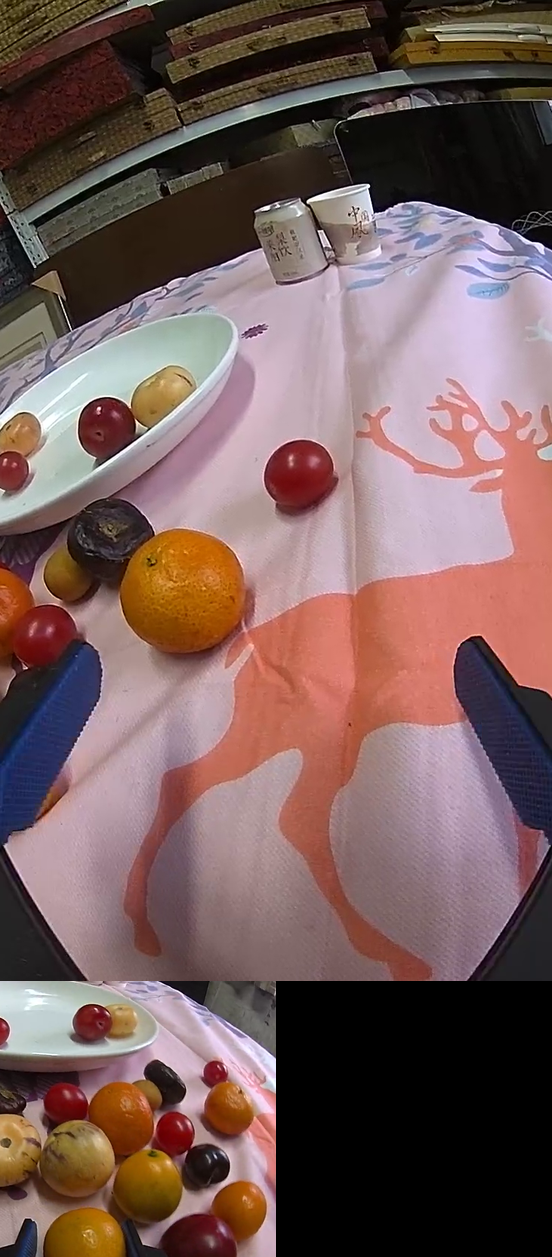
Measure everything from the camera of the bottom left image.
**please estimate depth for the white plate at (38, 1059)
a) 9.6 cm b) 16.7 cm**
b

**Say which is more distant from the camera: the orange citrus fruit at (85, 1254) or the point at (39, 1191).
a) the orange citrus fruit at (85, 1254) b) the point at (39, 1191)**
b

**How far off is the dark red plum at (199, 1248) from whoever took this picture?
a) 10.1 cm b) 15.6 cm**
a

